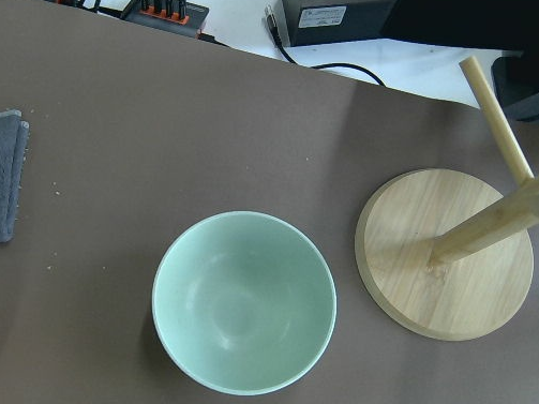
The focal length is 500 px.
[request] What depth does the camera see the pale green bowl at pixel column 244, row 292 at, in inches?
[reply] It's roughly 16.0 in from the lens.
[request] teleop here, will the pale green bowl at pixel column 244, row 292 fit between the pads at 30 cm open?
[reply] Yes.
